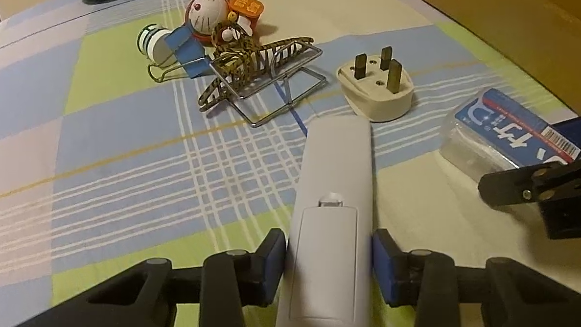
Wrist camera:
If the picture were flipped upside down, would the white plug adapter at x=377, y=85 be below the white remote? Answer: Yes
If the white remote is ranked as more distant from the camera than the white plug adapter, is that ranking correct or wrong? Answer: Wrong
